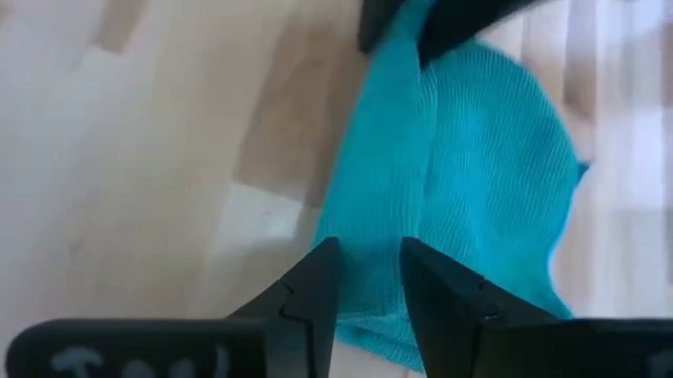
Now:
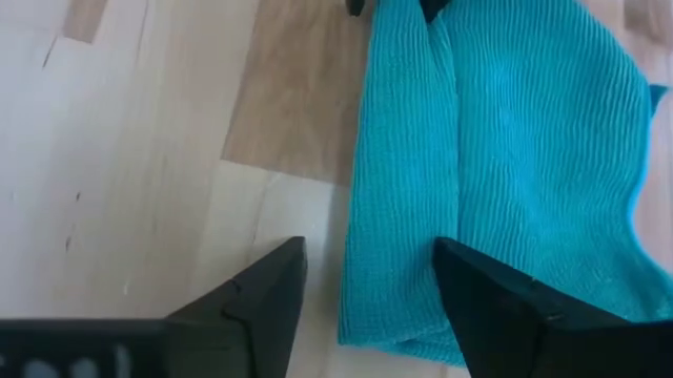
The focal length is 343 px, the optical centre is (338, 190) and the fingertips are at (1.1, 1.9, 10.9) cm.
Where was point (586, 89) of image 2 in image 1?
[533, 152]
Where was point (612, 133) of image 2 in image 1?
[546, 191]
